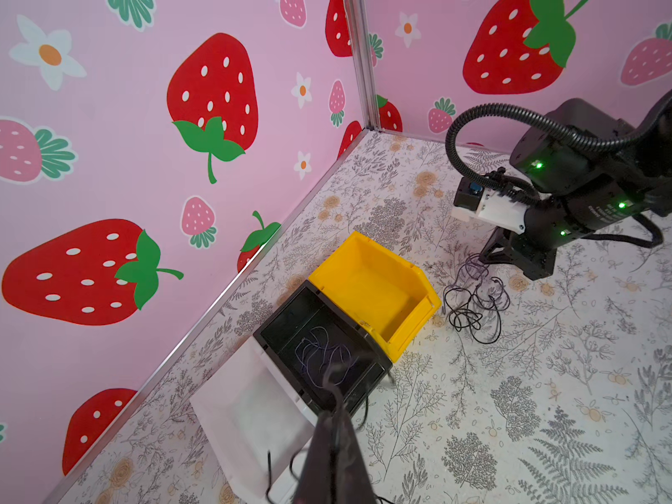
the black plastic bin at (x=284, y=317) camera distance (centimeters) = 45.6
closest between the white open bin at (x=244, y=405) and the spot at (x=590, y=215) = spot at (x=590, y=215)
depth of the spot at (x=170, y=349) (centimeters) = 55.9
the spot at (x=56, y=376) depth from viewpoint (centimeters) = 43.0
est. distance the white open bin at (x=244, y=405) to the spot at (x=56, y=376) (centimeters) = 28.7
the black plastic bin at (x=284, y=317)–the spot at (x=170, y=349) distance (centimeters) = 27.9
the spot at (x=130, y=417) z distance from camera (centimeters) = 50.2
